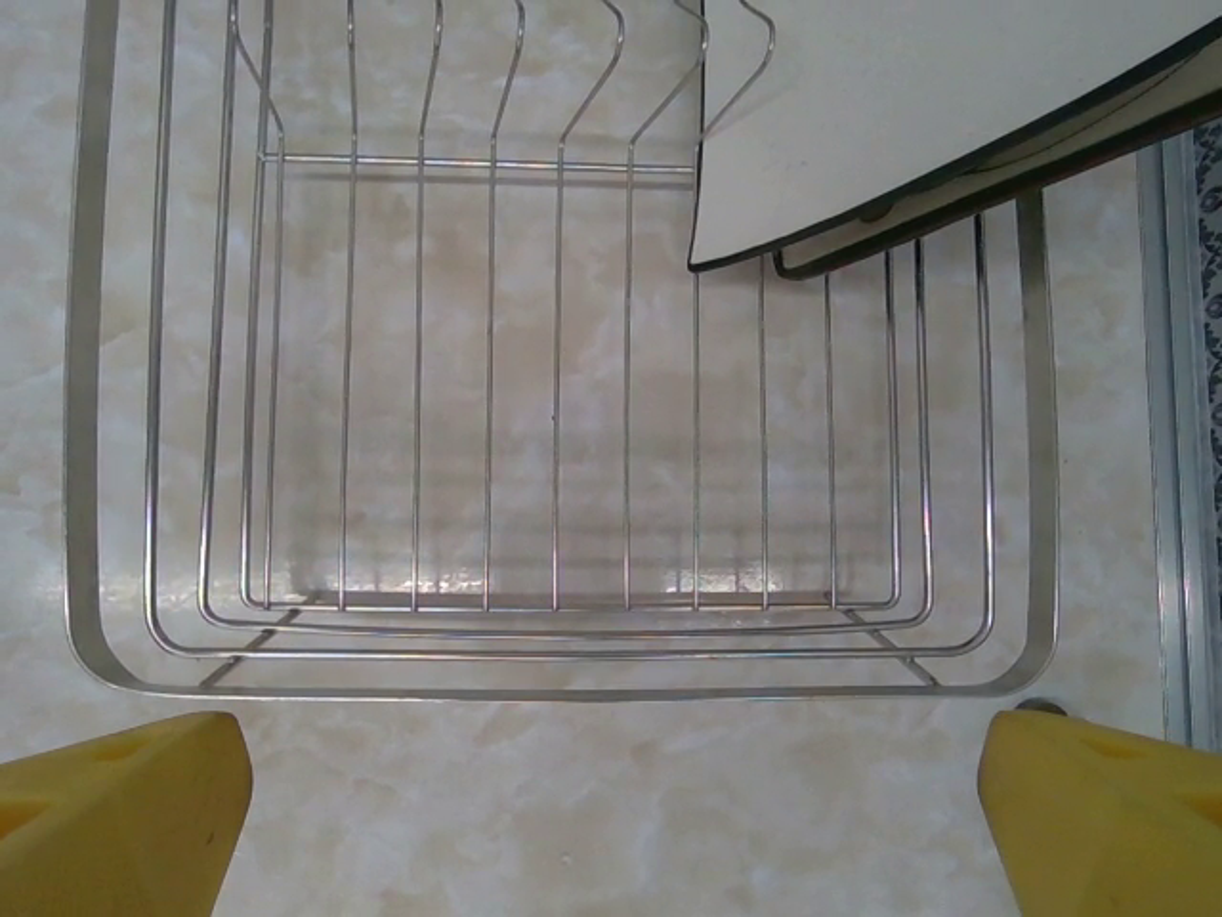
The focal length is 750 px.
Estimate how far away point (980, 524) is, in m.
0.357
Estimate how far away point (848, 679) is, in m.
0.347
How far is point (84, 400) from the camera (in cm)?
23.3
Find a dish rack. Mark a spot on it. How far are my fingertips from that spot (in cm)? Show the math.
Where the fingertips would meet: pixel (616, 750), depth ≈ 9.3 cm
Dish rack: pixel (478, 453), depth ≈ 34.5 cm
Ahead = object depth − fingertip depth = 34.5 − 9.3 = 25.2 cm
Right of the fingertips ≈ -6.2 cm
Down from the fingertips ≈ -4.1 cm
Straight-line distance = √(ahead² + right² + down²) = √(25.2² + (-6.2)² + (-4.1)²) = 26.3 cm
